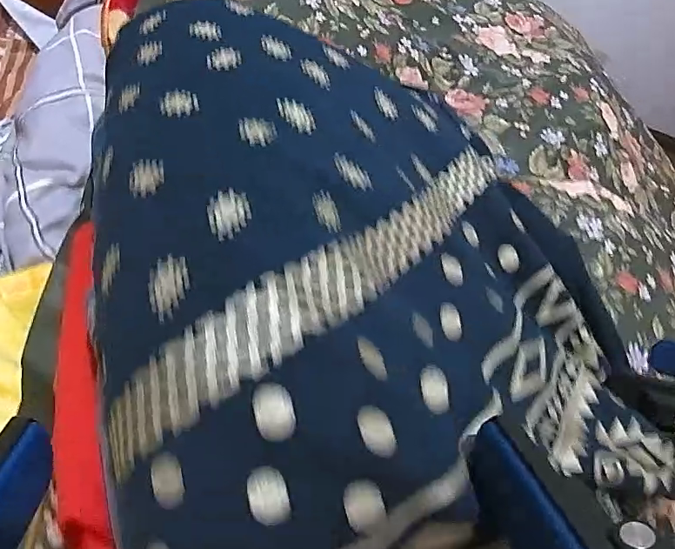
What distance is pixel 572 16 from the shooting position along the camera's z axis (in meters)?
1.436

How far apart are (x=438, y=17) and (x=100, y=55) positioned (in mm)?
396

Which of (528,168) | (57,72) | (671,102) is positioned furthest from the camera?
(671,102)

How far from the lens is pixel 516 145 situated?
492mm

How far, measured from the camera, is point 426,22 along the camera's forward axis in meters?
0.570

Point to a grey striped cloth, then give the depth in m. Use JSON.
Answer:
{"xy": [44, 150], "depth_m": 0.349}

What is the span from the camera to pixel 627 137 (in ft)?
1.921

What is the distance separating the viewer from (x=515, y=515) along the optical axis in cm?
8.9

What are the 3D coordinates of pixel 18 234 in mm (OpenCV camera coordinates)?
(-216, -28, 317)

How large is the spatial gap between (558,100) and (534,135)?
0.240ft

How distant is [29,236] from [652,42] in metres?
1.963

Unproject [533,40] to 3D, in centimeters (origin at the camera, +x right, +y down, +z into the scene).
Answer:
(25.3, -28.8, 59.3)

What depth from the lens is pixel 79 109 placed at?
366 millimetres

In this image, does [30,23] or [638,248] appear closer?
[638,248]

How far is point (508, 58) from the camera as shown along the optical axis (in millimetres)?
565

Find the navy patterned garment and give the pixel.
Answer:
(288, 271)

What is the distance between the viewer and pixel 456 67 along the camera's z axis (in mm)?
543

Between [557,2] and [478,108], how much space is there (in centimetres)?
122.6
